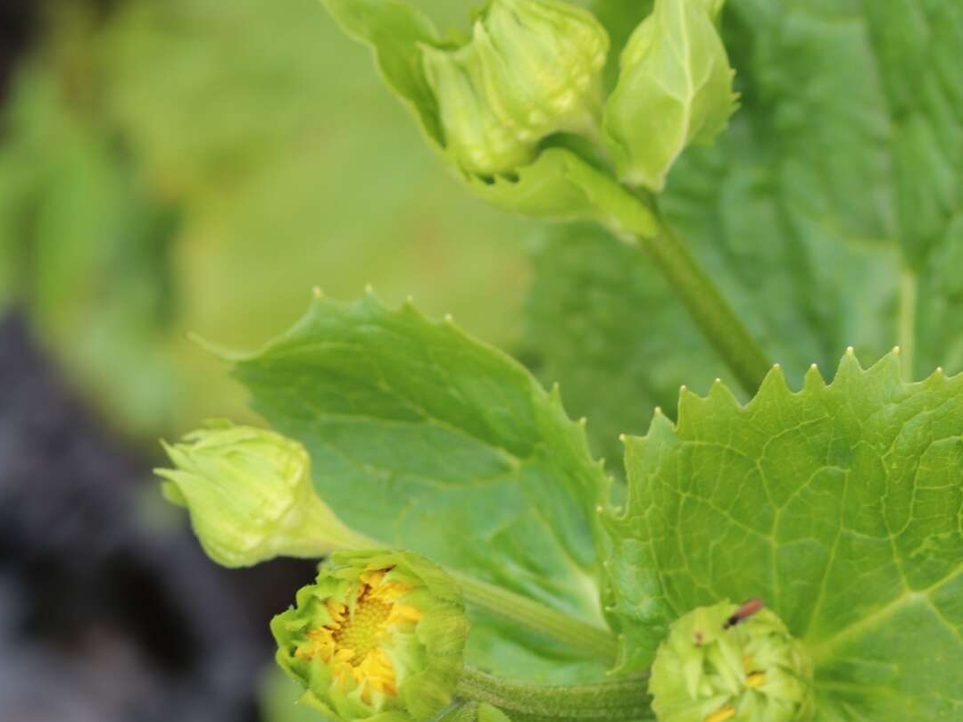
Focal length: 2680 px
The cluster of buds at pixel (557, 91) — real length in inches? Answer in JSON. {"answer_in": 1.3}
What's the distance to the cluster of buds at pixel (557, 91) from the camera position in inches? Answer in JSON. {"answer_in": 8.5}
